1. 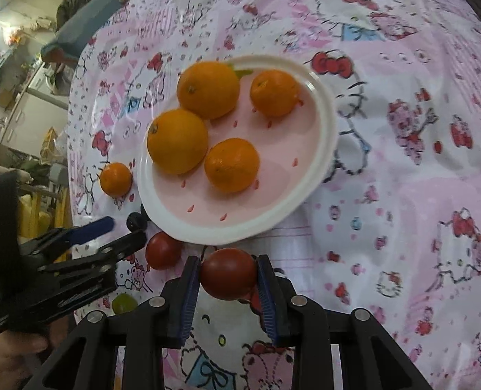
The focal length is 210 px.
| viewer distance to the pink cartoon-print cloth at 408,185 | 12.2 centimeters |
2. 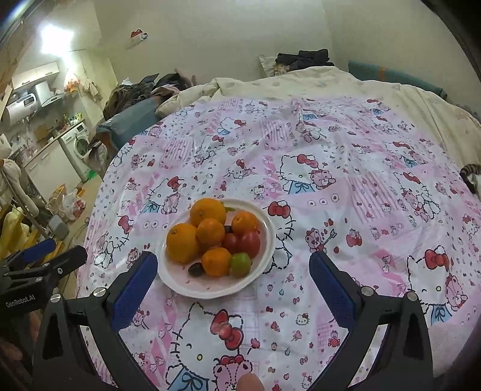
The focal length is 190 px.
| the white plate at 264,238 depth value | 27.9 centimeters |
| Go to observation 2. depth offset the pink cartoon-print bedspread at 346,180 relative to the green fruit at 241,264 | 6.2 centimeters |
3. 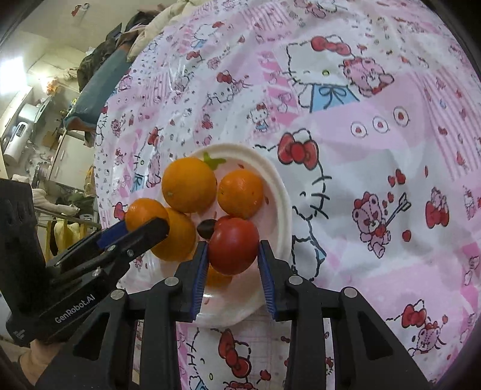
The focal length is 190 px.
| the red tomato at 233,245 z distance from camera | 10.8 centimeters |
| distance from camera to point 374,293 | 9.6 centimeters |
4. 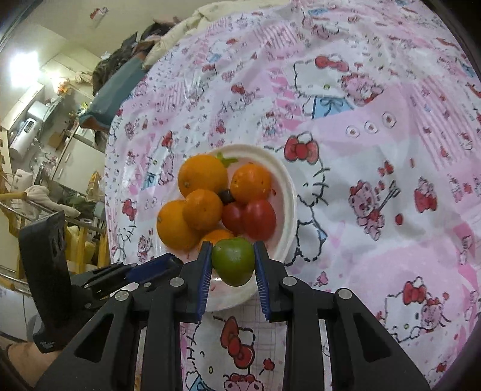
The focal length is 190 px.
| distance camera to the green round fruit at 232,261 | 10.8 centimeters |
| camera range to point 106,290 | 14.4 centimeters |
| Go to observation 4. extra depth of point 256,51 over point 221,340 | 11.3 centimeters |
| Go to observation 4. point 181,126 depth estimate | 33.0 centimeters |
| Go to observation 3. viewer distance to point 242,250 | 10.8 centimeters |
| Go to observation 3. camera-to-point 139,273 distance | 26.4 centimeters |
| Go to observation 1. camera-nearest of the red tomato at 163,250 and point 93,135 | the red tomato at 163,250 |
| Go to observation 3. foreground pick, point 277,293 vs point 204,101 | point 277,293 |
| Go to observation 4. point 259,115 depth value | 23.5 centimeters |
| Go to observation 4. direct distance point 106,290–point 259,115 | 28.5 centimeters |
